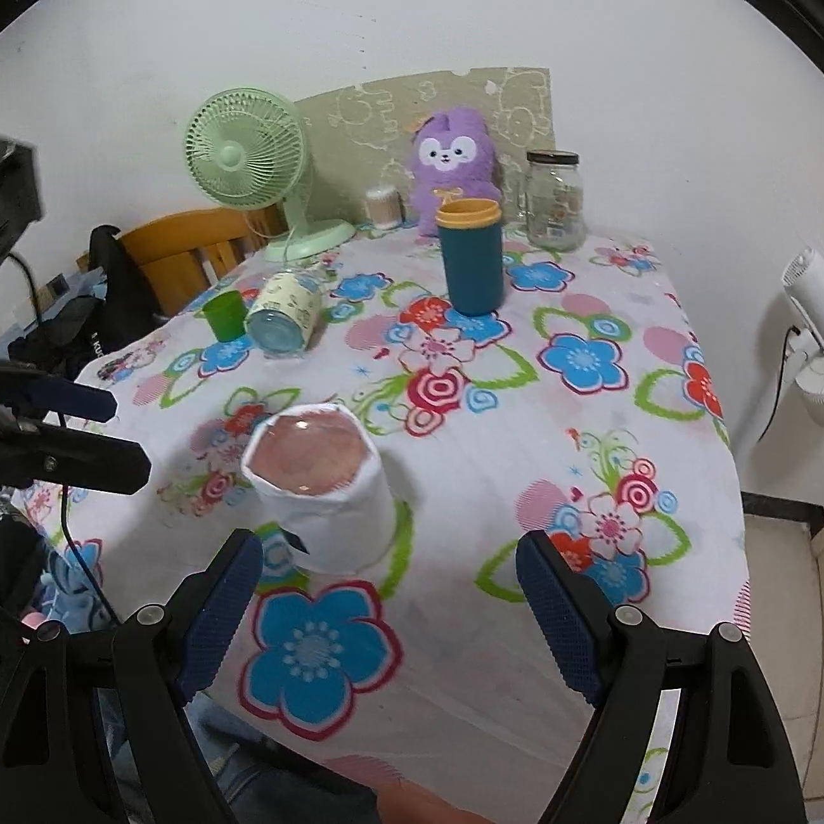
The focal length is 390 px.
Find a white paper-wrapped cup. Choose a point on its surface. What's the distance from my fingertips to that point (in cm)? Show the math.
Where the fingertips would meet: at (391, 539), depth ≈ 12.9 cm
White paper-wrapped cup: at (320, 500), depth ≈ 16.3 cm
Forward = object depth - fingertip depth = 16.3 - 12.9 = 3.4 cm
Right of the fingertips ≈ -3.0 cm
Down from the fingertips ≈ -0.7 cm
Straight-line distance = √(forward² + right² + down²) = √(3.4² + (-3.0)² + (-0.7)²) = 4.6 cm
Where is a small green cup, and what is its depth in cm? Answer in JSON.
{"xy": [224, 316], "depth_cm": 41.5}
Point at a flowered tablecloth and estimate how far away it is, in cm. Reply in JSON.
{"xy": [518, 444], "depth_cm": 25.0}
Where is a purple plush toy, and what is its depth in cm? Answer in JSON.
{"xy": [450, 163], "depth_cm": 47.6}
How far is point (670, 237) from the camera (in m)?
0.470
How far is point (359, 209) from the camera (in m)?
0.673
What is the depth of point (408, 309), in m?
0.404
